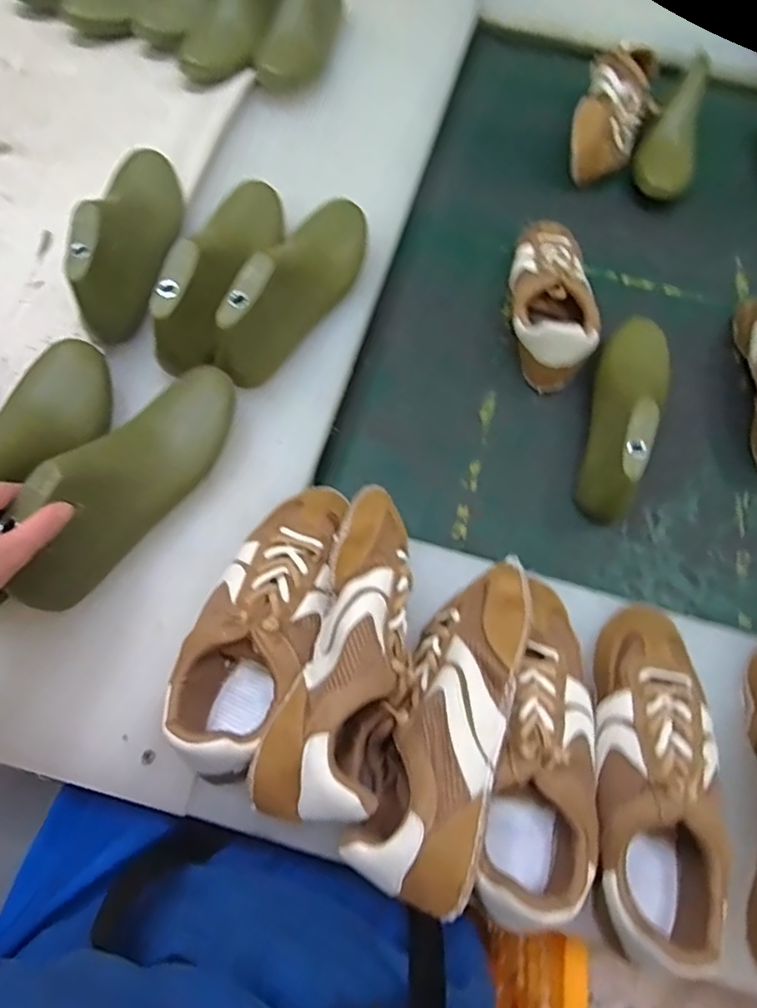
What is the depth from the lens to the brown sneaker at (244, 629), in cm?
43.0
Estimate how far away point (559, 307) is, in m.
0.605
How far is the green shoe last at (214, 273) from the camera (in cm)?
55.3
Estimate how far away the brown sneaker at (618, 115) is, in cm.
76.0
